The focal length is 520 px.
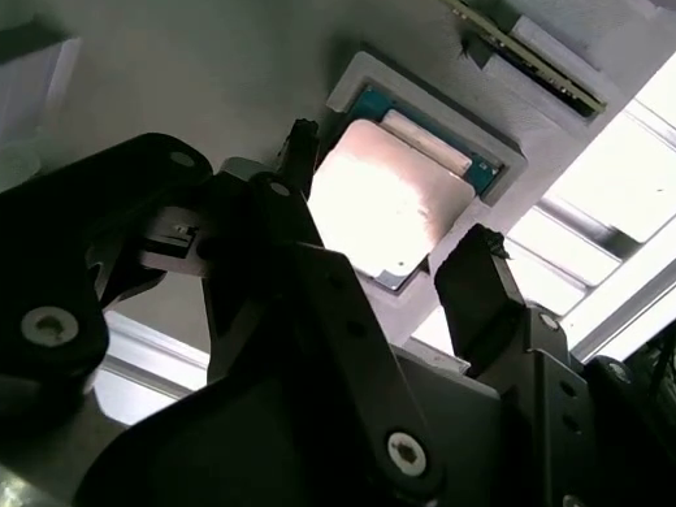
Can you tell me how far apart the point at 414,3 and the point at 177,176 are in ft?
0.26

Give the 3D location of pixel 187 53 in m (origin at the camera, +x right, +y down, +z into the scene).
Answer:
(-0.043, -0.057, 0.145)

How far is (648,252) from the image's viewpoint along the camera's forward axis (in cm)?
18.0

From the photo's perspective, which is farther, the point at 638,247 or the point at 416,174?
the point at 638,247

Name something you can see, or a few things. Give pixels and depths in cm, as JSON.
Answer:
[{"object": "cpu", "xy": [388, 204], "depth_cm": 15.1}]

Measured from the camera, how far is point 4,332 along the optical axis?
0.06m

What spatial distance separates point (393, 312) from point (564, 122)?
94mm

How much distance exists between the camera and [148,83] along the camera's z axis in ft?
0.49

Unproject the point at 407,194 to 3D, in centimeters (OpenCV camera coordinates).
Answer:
(2.0, -1.7, 14.8)

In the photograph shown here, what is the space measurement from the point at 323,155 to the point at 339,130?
1.4 centimetres

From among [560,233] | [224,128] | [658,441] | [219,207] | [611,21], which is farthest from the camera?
[560,233]

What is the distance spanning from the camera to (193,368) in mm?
227

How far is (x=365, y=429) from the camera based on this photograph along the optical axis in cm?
6.3

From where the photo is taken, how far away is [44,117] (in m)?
0.16

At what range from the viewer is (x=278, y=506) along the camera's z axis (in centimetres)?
6.0

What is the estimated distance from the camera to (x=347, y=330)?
0.08 metres

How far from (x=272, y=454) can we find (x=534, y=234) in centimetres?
14.1

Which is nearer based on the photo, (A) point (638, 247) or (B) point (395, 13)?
(B) point (395, 13)
